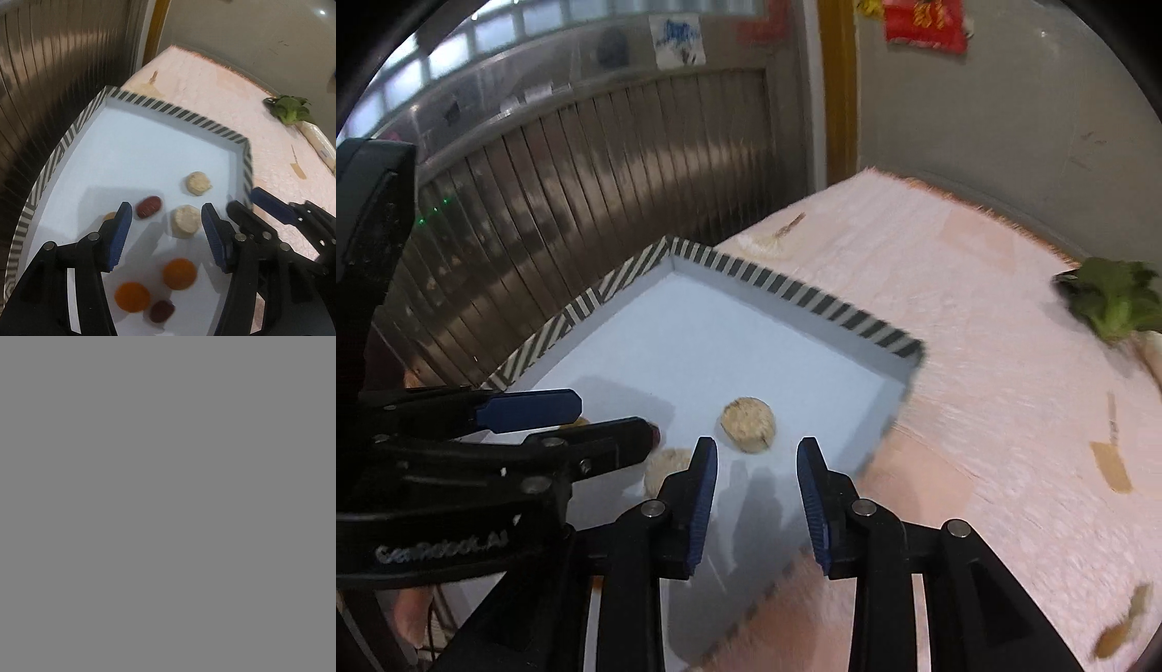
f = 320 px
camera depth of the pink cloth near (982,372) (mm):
183
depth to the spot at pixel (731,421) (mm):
164
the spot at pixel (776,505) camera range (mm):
149
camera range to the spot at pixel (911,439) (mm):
162
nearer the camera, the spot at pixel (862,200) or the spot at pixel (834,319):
spot at pixel (834,319)
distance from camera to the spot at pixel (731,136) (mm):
389
